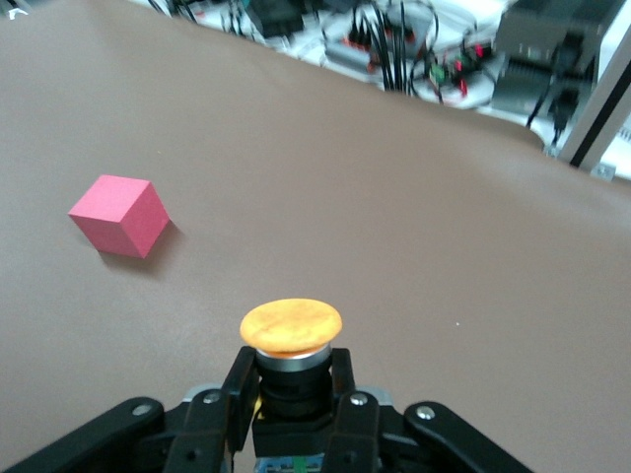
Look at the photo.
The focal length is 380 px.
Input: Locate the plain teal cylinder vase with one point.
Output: I can't spot any plain teal cylinder vase.
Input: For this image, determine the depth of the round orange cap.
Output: Somewhere near 5.3 inches.
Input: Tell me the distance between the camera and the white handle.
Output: I don't see any white handle in this image.
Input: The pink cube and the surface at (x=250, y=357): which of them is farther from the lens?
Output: The pink cube is more distant.
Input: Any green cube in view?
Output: no
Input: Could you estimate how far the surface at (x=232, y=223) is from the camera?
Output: About 16.8 inches.
